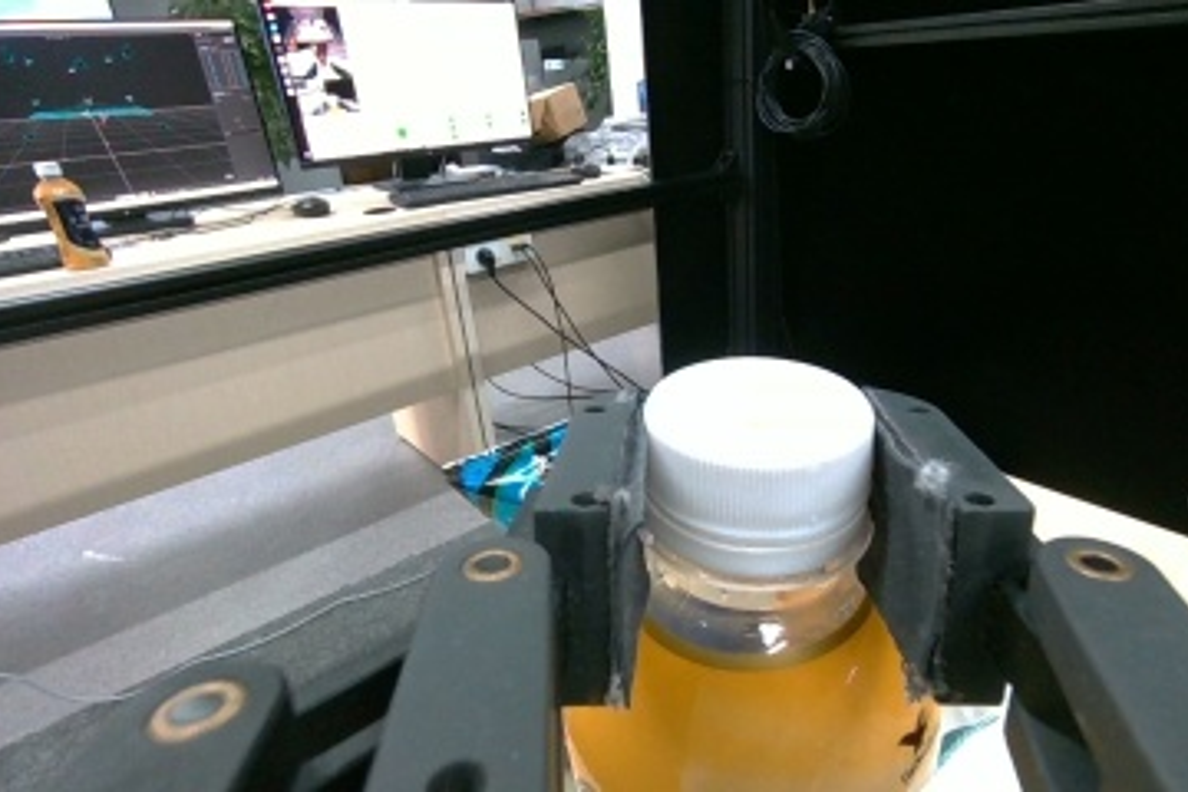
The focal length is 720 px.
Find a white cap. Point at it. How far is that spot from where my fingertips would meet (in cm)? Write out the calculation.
Where the fingertips would meet: at (752, 444), depth ≈ 11.4 cm
White cap: at (757, 420), depth ≈ 8.7 cm
Forward = object depth - fingertip depth = 8.7 - 11.4 = -2.7 cm
Right of the fingertips ≈ -0.2 cm
Down from the fingertips ≈ -0.5 cm
Straight-line distance = √(forward² + right² + down²) = √((-2.7)² + (-0.2)² + (-0.5)²) = 2.8 cm
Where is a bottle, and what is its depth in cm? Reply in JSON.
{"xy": [773, 707], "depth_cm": 8.3}
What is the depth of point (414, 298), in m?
1.56
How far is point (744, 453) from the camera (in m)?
0.08
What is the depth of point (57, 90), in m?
1.34
